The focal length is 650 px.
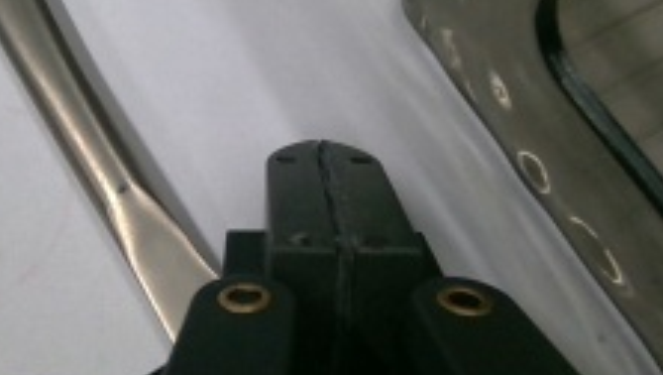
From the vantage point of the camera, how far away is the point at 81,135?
117 mm

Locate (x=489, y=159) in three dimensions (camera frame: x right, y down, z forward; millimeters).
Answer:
(27, -5, 118)

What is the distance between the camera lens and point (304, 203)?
0.08 meters

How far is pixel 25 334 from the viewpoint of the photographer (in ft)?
0.35

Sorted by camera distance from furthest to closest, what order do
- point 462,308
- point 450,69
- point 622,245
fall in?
1. point 450,69
2. point 622,245
3. point 462,308

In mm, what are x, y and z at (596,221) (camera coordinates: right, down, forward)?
(38, 5, 99)

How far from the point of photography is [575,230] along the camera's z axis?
0.351ft

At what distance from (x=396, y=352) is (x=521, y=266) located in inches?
1.77

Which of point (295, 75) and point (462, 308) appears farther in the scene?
point (295, 75)

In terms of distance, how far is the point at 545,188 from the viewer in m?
0.11

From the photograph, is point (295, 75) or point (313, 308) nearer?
point (313, 308)

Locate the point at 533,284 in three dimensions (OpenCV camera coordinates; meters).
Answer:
(0.032, 0.016, 0.111)

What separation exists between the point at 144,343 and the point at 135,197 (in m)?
0.03

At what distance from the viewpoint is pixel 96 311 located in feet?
0.36

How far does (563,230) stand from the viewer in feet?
0.36

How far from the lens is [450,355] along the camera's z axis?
63 millimetres

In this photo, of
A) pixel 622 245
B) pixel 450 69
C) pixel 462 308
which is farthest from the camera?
pixel 450 69

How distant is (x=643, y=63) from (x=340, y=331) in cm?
8.4

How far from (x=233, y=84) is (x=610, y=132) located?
6.7 cm

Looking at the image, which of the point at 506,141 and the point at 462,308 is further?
the point at 506,141

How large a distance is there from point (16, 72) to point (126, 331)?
58 millimetres

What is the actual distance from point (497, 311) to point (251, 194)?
0.06m

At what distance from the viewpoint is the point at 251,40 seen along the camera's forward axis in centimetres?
12.6
